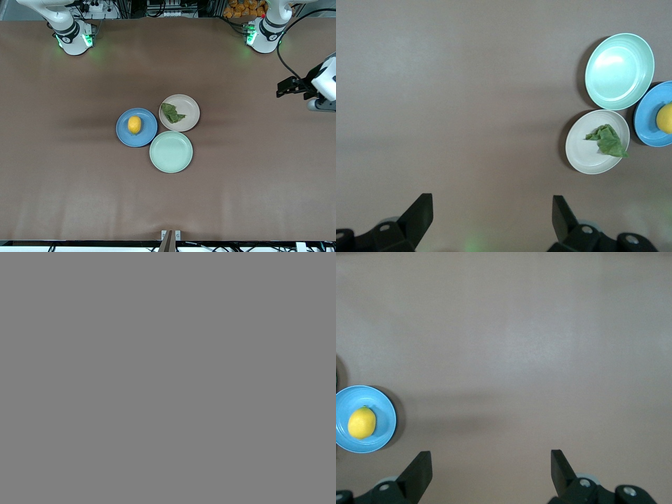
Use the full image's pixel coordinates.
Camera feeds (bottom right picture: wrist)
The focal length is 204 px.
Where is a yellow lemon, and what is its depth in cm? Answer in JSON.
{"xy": [362, 423], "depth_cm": 54.1}
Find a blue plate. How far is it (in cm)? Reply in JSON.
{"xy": [385, 412], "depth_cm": 59.4}
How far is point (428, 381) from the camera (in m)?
0.602
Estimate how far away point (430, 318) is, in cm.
59.3
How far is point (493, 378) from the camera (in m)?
0.606
